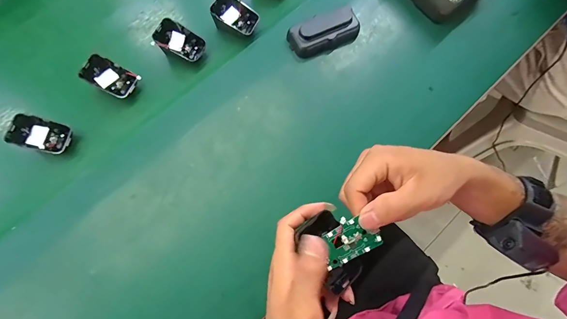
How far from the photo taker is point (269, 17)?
0.49 m

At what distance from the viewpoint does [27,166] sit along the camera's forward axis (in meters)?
0.42

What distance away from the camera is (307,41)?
1.479 feet

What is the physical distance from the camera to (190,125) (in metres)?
0.43

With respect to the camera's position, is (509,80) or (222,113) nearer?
(222,113)

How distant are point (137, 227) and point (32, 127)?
20.2 centimetres

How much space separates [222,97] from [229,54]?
0.262 feet

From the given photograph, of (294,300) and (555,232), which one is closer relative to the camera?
(294,300)

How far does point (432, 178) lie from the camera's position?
263mm

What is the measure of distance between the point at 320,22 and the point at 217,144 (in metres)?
0.24

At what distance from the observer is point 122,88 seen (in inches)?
17.34

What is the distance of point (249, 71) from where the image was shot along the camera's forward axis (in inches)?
17.99

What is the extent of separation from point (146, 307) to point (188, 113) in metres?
0.26

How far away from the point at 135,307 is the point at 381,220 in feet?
1.02

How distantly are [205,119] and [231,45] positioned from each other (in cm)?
13.5

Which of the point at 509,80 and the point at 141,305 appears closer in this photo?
the point at 141,305

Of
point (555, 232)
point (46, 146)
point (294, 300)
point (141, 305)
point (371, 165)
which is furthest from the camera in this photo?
point (46, 146)

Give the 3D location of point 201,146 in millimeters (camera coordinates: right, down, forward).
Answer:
(-114, -17, 417)

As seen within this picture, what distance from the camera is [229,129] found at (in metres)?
0.42

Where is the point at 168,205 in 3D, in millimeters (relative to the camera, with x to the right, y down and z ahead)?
(-151, 61, 393)

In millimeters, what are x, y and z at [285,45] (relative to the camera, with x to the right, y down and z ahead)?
(2, -173, 470)

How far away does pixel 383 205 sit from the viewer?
255mm

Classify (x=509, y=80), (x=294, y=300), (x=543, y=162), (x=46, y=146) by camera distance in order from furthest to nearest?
1. (x=543, y=162)
2. (x=509, y=80)
3. (x=46, y=146)
4. (x=294, y=300)
